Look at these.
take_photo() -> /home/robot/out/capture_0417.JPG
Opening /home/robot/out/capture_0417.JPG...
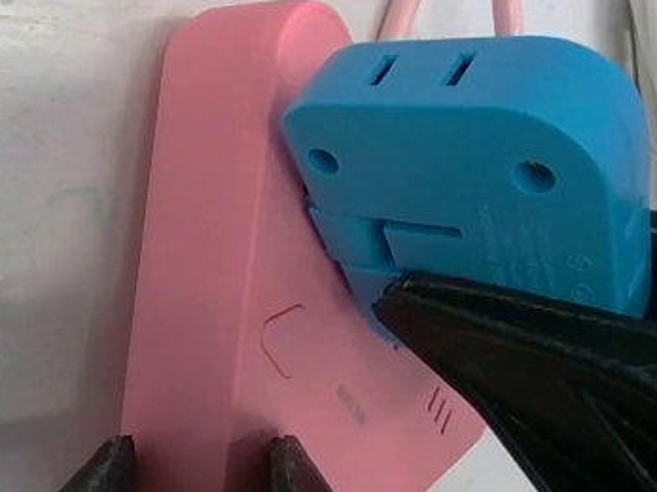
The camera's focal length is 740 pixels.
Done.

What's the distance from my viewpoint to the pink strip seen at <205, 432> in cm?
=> 13.6 cm.
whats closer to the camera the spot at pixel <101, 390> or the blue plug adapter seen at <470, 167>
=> The blue plug adapter seen at <470, 167>.
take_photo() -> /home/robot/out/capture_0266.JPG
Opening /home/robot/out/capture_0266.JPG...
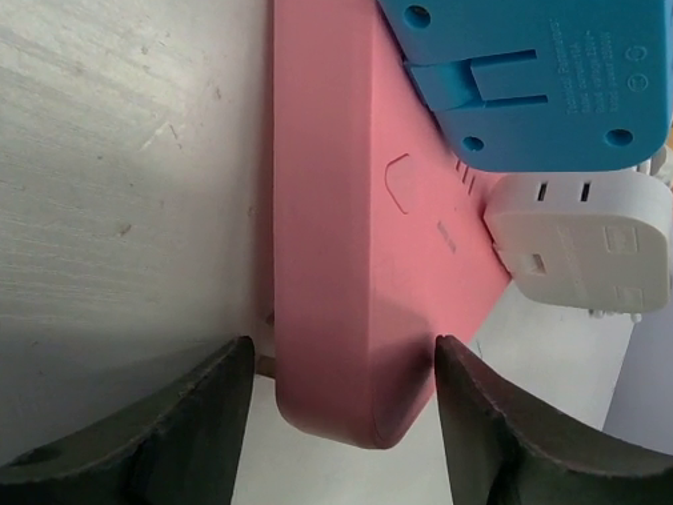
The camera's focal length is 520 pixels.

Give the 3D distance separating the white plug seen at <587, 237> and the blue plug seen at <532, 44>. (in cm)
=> 7.4 cm.
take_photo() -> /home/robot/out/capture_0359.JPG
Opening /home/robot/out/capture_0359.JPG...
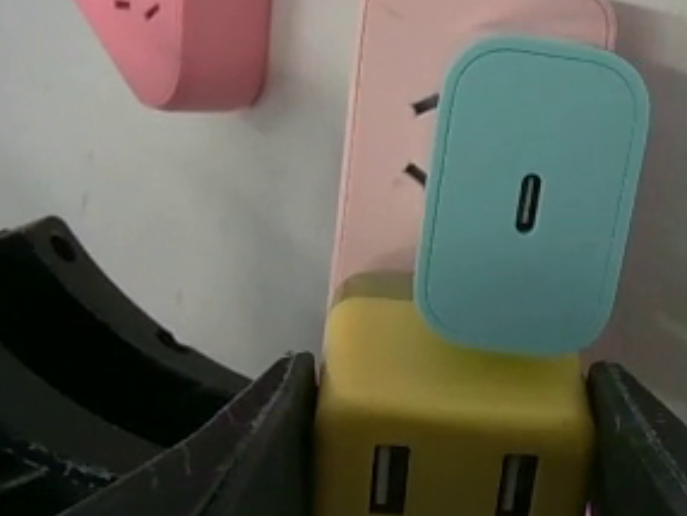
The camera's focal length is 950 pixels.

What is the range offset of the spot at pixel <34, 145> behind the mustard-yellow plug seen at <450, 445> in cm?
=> 33.8 cm.
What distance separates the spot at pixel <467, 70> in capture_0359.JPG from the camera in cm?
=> 12.0 cm.
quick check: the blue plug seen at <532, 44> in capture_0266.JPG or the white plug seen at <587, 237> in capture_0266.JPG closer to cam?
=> The blue plug.
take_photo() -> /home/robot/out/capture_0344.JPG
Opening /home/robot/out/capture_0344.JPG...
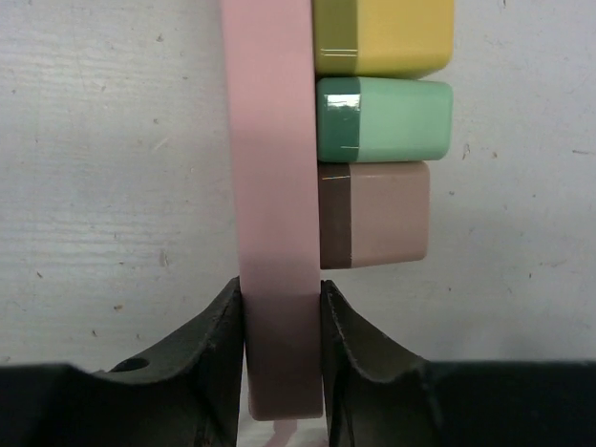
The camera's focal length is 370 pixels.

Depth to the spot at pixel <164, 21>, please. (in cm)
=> 14.1 cm.
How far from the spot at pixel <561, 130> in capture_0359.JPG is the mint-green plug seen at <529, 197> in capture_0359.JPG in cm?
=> 1.0 cm.
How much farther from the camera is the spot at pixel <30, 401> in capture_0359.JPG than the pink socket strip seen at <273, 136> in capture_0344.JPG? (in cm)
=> 6.3 cm.
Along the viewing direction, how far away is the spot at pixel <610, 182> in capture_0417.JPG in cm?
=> 10.2 cm.
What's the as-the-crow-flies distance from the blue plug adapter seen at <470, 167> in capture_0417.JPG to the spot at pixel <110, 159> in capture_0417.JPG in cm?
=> 7.9 cm.
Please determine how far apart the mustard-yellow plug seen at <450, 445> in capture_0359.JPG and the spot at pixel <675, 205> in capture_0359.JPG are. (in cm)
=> 7.0 cm.
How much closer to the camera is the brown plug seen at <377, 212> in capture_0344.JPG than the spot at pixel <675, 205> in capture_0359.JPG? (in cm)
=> 3.0 cm.
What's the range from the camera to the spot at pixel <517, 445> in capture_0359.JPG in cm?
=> 12.7 cm.
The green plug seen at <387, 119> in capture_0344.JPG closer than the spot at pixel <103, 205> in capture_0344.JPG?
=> Yes.
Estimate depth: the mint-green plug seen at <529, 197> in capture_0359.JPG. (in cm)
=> 12.4 cm.
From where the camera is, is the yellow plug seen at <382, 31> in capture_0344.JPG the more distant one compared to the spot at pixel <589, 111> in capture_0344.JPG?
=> No.
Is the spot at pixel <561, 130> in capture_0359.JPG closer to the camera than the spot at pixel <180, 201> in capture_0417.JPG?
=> Yes.
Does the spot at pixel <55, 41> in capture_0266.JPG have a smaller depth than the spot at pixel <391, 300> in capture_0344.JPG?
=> Yes.
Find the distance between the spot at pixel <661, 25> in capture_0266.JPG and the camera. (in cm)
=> 8.9 cm.
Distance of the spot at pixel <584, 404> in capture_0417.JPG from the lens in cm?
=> 12.4 cm.
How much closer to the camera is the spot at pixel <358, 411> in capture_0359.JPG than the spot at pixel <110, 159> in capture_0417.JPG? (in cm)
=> 2.5 cm.
